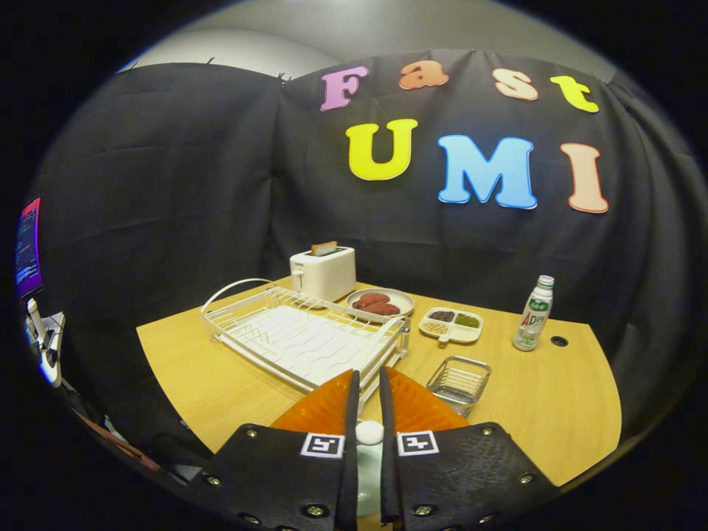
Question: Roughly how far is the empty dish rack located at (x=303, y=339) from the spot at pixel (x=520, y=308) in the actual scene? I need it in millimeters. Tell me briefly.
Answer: approx 718 millimeters

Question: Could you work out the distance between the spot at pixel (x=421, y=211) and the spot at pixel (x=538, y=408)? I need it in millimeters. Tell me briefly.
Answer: Estimated: 747 millimeters.

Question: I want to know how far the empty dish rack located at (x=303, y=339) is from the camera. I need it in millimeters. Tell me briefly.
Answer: Roughly 509 millimeters.

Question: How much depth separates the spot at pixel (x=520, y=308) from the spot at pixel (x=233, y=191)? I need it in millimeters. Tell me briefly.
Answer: About 235 millimeters.

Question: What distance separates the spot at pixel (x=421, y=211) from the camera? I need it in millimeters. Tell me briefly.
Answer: Estimated at 799 millimeters.

